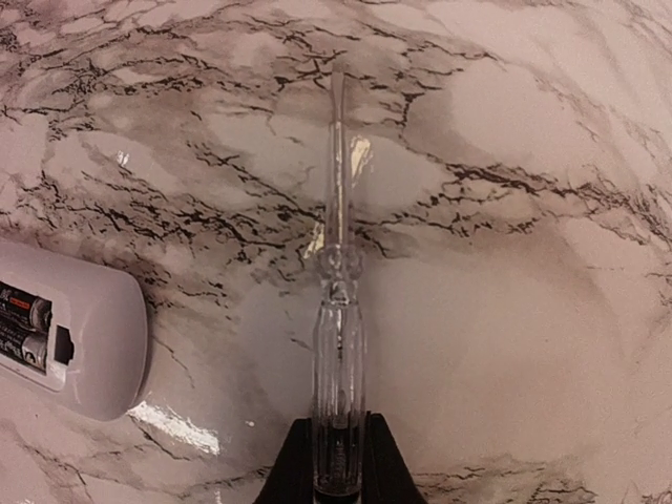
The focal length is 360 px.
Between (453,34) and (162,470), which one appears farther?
(453,34)

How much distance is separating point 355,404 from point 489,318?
48 mm

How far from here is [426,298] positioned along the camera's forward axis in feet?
0.33

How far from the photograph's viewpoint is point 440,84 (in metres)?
0.11

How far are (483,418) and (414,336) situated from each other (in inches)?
1.46

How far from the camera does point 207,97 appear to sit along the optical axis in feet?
0.35

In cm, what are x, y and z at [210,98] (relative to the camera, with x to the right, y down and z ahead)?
(-3.8, -4.9, 10.6)

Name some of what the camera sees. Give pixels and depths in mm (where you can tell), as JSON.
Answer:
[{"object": "remote control", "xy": [89, 336], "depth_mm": 77}, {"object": "clear pen-like stick", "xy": [338, 336]}]

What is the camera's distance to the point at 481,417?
9.8 centimetres

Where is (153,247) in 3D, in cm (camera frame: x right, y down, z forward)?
(-5.2, -0.1, 10.0)

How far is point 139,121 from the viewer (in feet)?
0.34

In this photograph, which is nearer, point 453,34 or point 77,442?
point 77,442

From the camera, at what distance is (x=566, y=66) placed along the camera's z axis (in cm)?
11.5

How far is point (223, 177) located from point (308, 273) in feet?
0.12

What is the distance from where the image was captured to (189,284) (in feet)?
0.33

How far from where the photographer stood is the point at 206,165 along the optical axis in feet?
0.34

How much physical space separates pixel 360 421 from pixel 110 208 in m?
0.10
